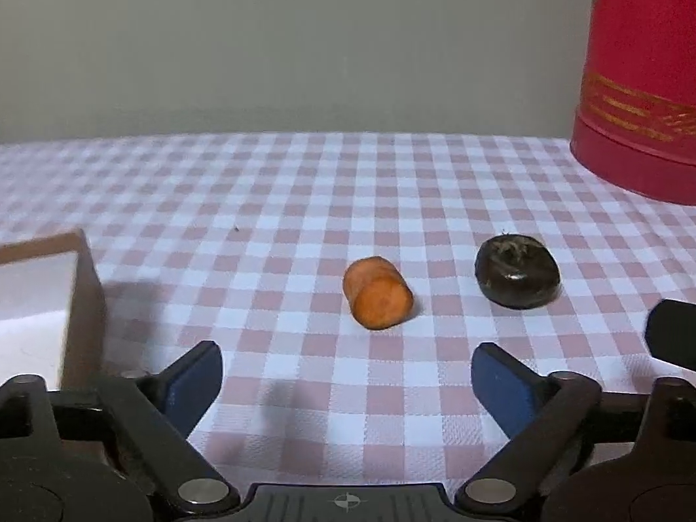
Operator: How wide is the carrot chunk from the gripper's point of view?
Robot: Roughly 28 millimetres
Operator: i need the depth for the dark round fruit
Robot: Roughly 221 millimetres
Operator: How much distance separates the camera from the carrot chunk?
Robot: Roughly 215 millimetres
